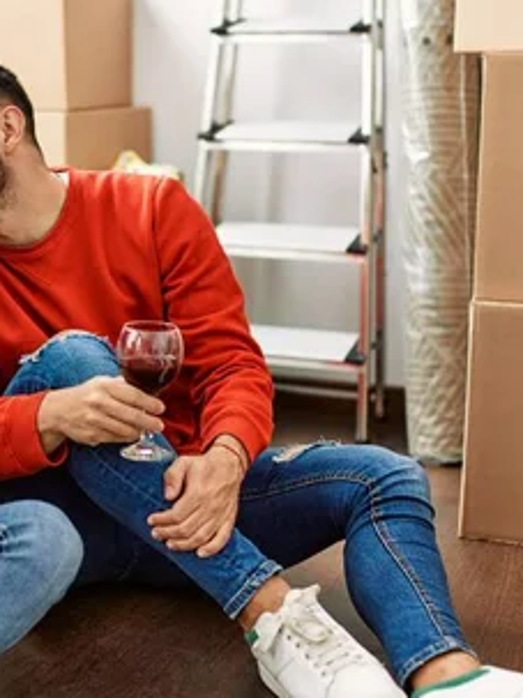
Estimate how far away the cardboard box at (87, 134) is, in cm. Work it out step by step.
Opposite edges: (38, 142), (152, 133)
Actual size ~ 29.2 cm
Apparent size = sqrt((152 - 38)**2 + (142 - 133)**2) = 114 px
Focal length ~ 1420 px
Distance from the camera = focal length * actual size / apparent size = 1420 * 29.2 / 114 = 363.7 cm
